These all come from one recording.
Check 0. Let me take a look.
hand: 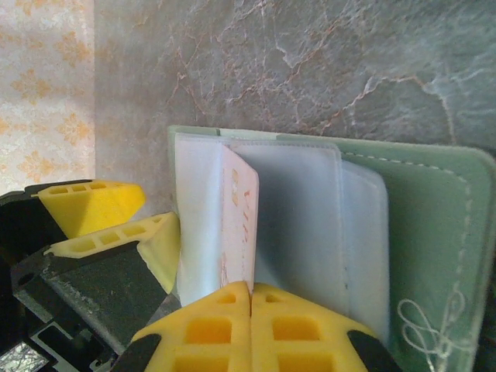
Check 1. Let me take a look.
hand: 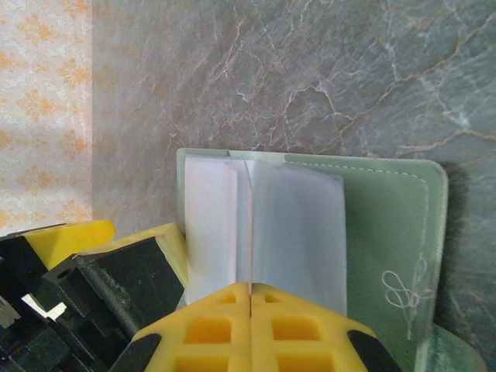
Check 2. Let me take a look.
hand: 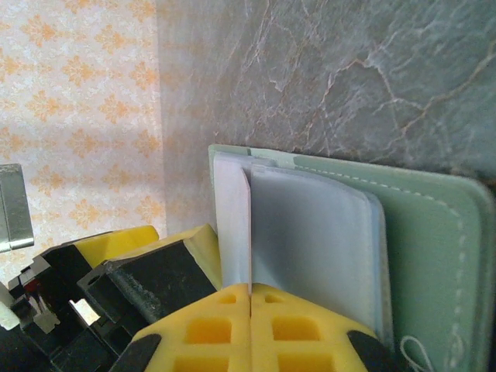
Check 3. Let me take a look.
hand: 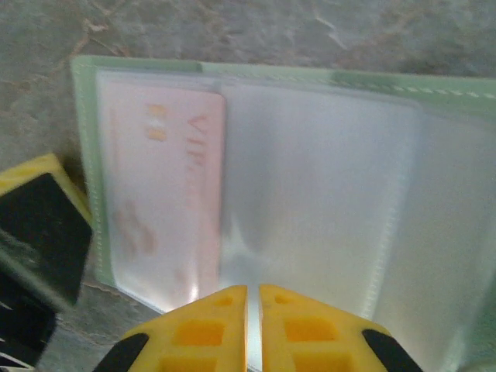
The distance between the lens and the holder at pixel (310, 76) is 8.6 centimeters.
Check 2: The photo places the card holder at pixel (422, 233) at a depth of 5.9 centimeters.
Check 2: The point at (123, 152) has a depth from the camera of 62.8 centimeters.
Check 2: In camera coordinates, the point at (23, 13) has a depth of 56.1 centimeters.
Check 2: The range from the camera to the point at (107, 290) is 13.1 centimeters.
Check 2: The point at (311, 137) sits 9.5 centimeters from the camera.
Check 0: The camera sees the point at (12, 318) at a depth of 12.8 centimeters.
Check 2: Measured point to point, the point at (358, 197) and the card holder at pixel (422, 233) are 1.5 centimeters apart.
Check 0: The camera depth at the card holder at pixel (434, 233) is 6.1 centimeters.
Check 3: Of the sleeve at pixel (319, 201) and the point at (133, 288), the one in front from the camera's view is the sleeve at pixel (319, 201).
